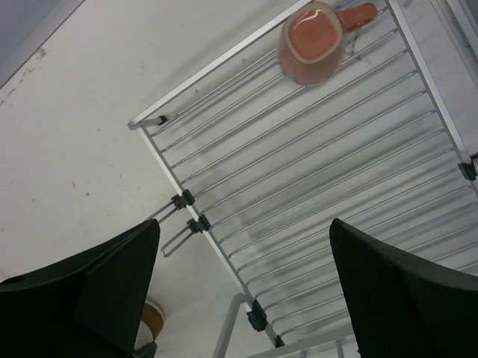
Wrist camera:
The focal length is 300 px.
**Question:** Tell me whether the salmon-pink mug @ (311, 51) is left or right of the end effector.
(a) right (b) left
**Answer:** a

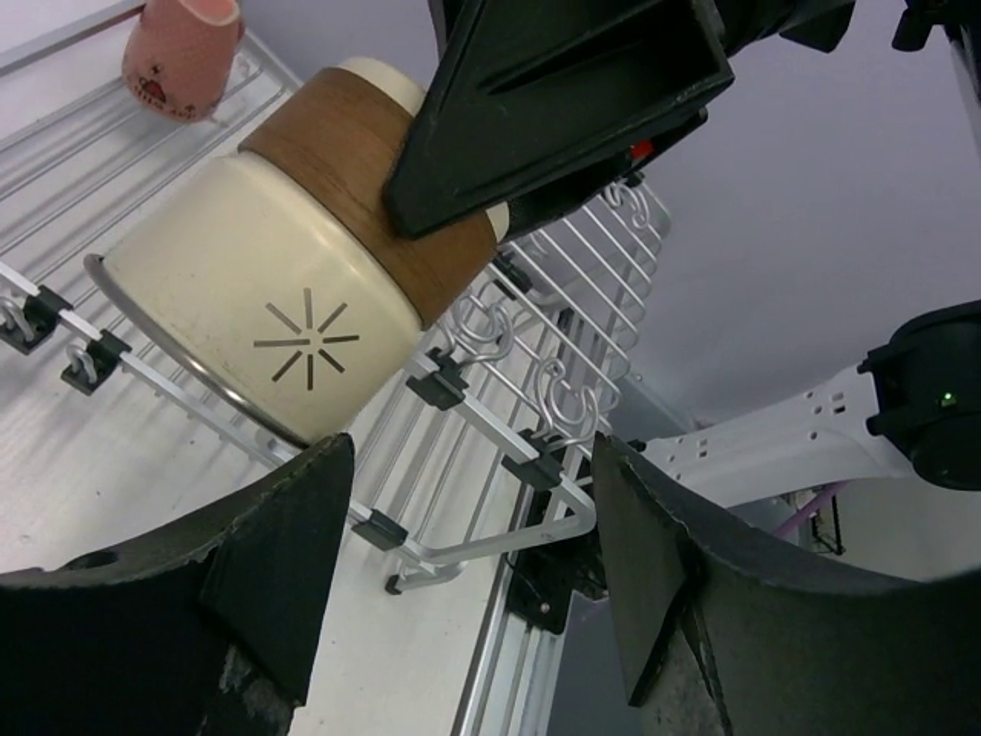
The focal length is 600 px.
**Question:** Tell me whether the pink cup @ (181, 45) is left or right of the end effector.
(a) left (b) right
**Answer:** a

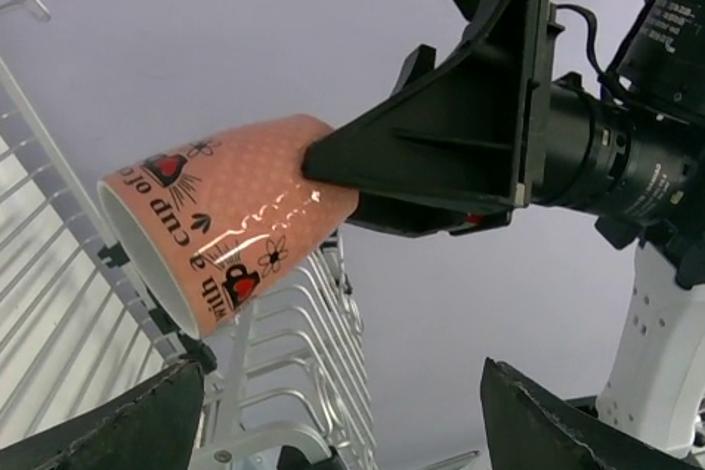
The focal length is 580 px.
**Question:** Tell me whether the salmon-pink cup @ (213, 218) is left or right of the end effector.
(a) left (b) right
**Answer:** a

